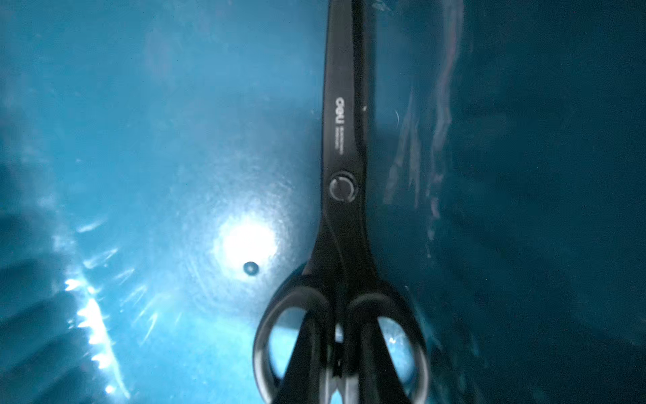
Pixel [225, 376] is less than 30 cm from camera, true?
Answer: yes
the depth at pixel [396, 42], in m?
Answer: about 0.075 m
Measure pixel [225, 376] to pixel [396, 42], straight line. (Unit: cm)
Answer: about 15.9 cm
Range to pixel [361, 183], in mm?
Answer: about 81 mm
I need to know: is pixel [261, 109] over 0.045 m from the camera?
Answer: yes
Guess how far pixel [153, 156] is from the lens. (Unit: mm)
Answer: about 82 mm
